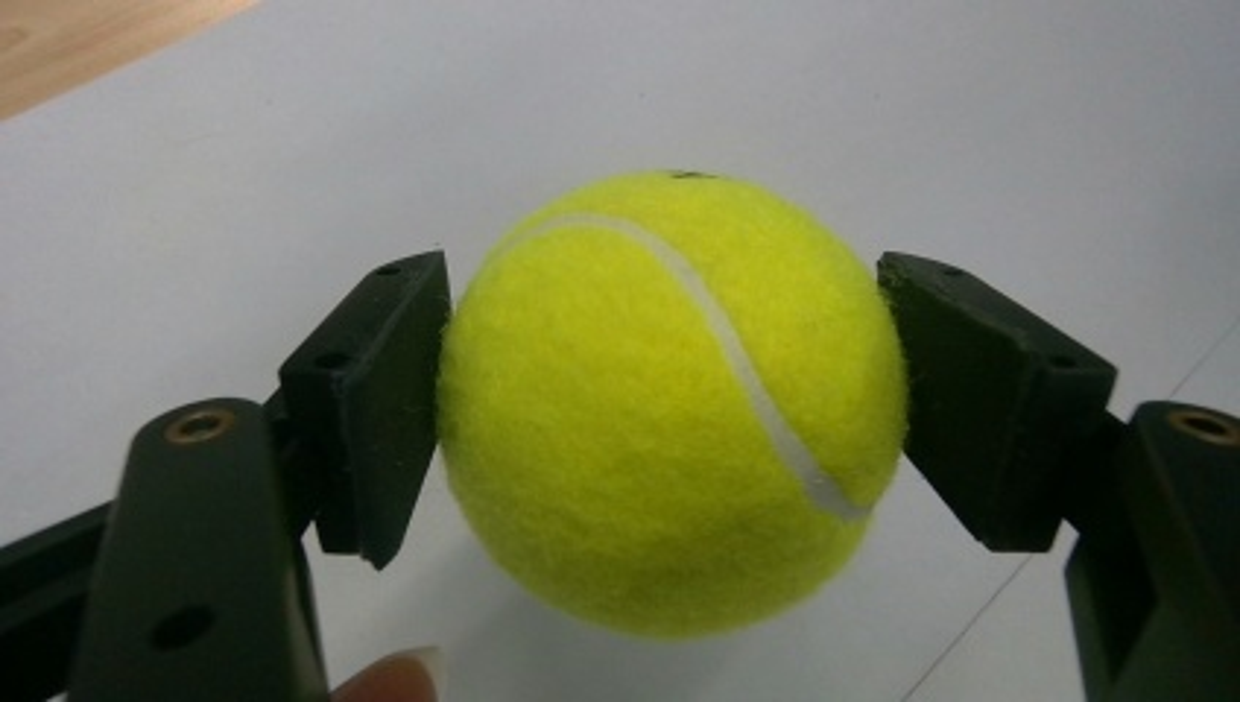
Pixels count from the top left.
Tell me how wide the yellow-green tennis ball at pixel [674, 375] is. Around 0.066 m
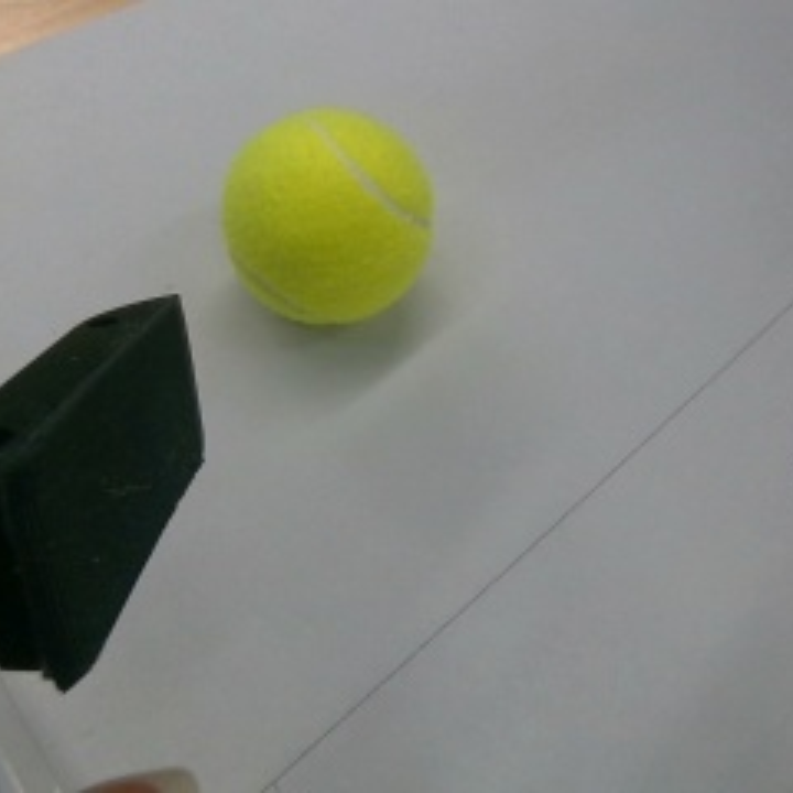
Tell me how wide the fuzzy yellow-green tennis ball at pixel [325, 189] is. Around 0.061 m
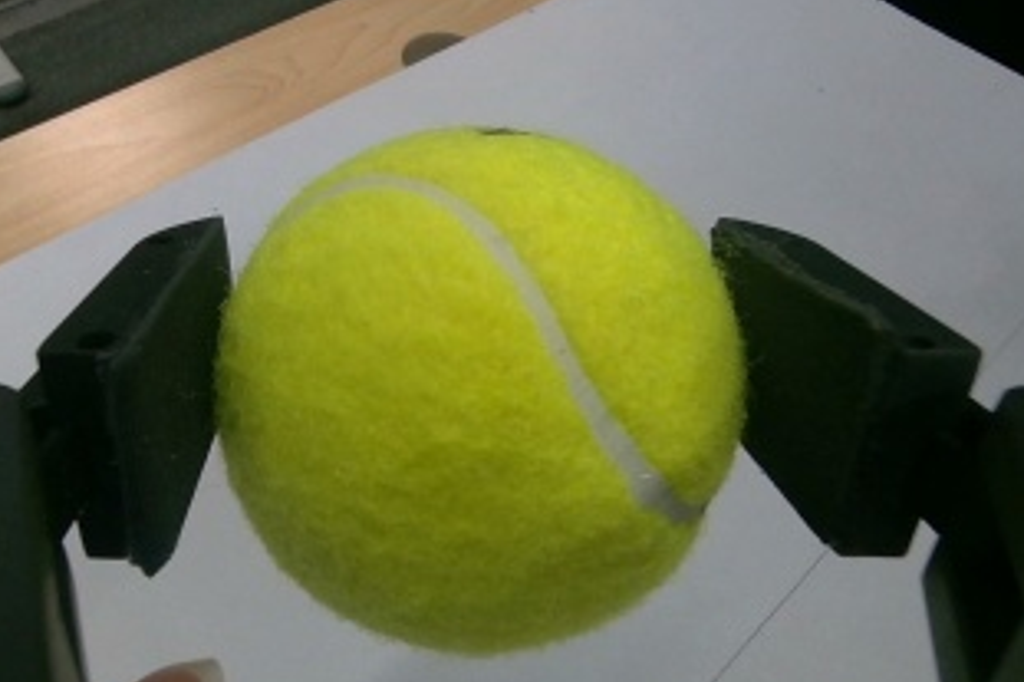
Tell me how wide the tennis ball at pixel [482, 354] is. Around 0.065 m
